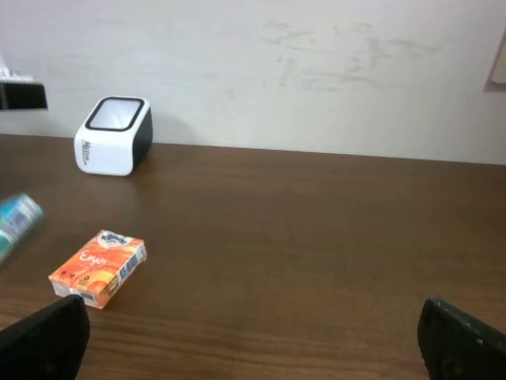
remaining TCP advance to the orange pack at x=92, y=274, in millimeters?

167 millimeters

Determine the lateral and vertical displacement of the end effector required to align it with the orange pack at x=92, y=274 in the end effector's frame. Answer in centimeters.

Left: 14.1 centimeters / down: 12.1 centimeters

